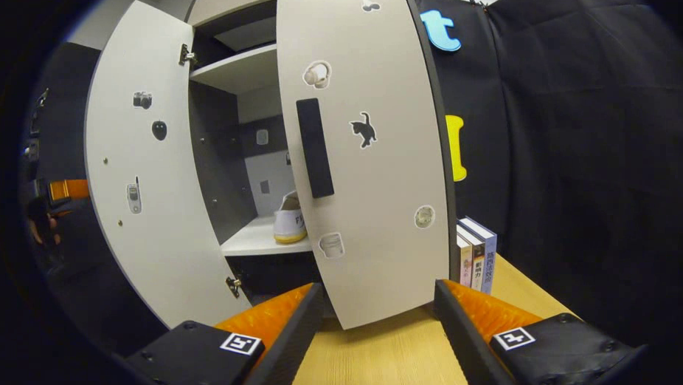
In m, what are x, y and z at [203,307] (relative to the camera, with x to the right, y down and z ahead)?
(-0.271, 0.250, 0.341)

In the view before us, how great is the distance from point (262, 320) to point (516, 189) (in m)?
1.155

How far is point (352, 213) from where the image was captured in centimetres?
37.9

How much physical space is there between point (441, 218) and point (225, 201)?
0.509 meters

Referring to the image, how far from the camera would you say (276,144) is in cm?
69.8

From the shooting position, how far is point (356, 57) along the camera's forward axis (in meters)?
0.323

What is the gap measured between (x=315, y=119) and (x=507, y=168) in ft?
3.237

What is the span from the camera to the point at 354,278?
40.8 cm

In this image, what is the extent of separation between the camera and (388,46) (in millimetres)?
325

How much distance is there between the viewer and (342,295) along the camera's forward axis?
413 mm

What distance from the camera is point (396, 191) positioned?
38.3 centimetres

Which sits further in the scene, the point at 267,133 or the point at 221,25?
the point at 267,133

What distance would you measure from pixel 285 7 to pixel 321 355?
845mm

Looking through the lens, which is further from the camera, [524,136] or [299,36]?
[524,136]

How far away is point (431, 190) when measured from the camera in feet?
1.296

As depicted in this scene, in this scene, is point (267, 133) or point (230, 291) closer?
point (230, 291)

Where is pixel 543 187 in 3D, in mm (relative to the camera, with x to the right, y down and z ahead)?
(828, -9, 714)

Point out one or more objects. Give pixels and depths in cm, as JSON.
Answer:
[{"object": "shoe", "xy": [289, 222], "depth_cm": 45.7}, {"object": "books", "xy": [475, 253], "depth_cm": 48.7}]
